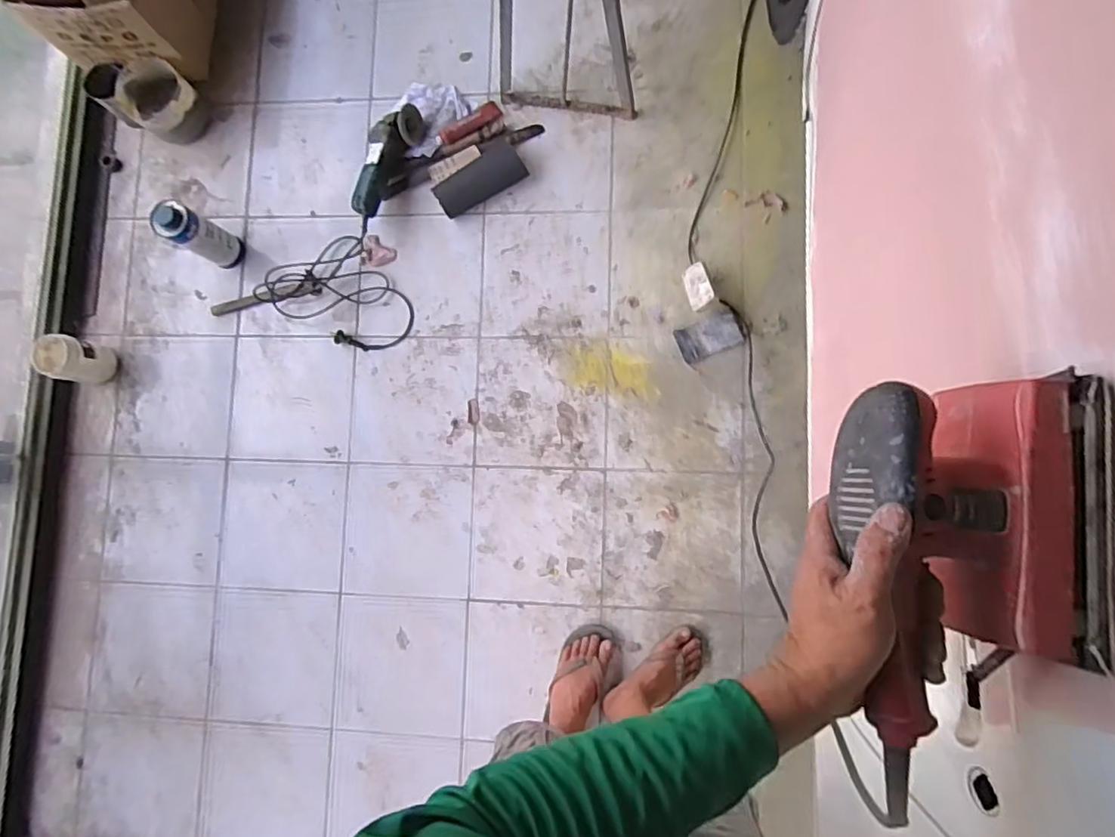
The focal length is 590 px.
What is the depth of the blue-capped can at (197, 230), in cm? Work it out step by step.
Opposite edges: (150, 210), (242, 258)
Actual span ≈ 24.0 cm
Span in pixels = √((242 − 150)² + (258 − 210)²) = 104 px
Distance from the camera = focal length × actual span ÷ span in pixels = 590 × 24.0 ÷ 104 = 136.2 cm
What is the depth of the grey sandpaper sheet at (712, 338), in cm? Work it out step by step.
Opposite edges: (678, 348), (738, 320)
Actual span ≈ 14.9 cm
Span in pixels = √((738 − 678)² + (348 − 320)²) = 66 px
Distance from the camera = focal length × actual span ÷ span in pixels = 590 × 14.9 ÷ 66 = 133.2 cm
